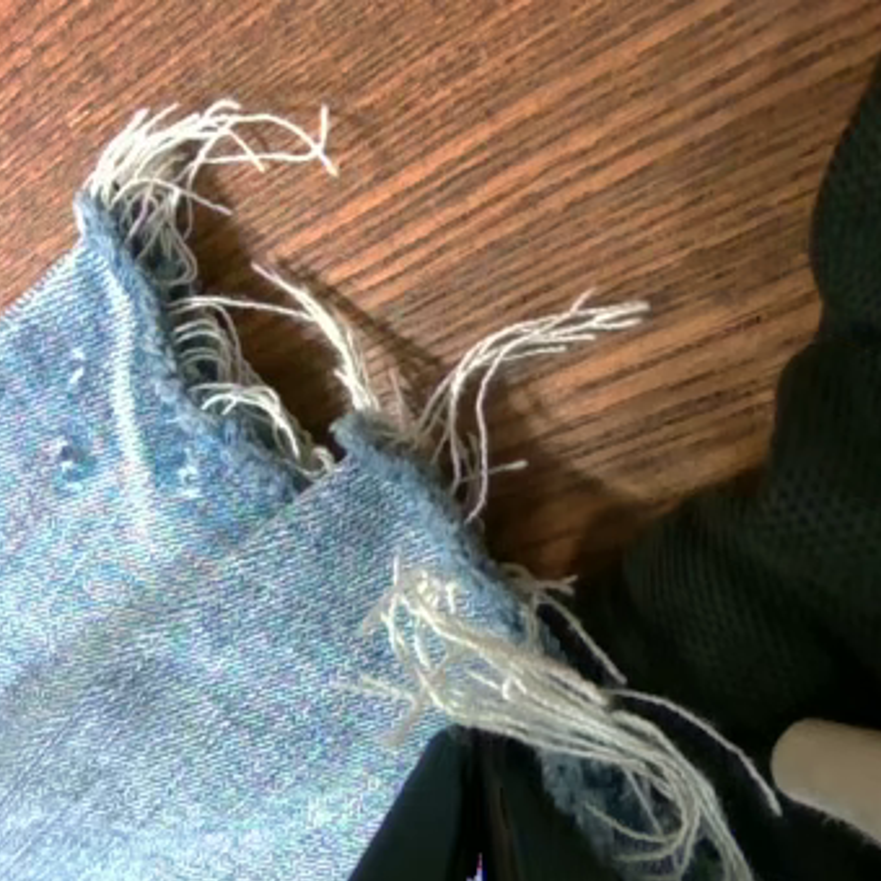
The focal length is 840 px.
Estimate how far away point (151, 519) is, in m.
0.104
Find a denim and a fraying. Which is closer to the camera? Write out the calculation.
Denim: pixel (24, 724), depth ≈ 11.9 cm
Fraying: pixel (491, 682), depth ≈ 8.6 cm
Compare the depths: 8.6 < 11.9
Answer: fraying
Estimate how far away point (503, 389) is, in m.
0.091
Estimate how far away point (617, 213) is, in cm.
8.4
